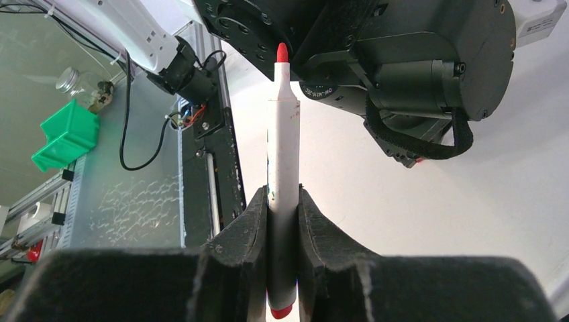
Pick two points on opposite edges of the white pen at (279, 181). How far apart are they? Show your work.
Physical size ≈ 1.2 cm
Opposite edges: (268, 181), (298, 181)
Size in the image = 298 - 268 = 30 px
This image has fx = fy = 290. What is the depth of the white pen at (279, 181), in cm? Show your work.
Depth = focal length × physical size / size in the image = 290 × 1.2 / 30 = 11.6 cm
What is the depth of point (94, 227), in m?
0.617
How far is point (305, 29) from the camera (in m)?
0.158
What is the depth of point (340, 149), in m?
0.398
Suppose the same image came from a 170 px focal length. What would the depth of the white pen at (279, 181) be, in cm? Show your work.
Depth = focal length × physical size / size in the image = 170 × 1.2 / 30 = 6.8 cm
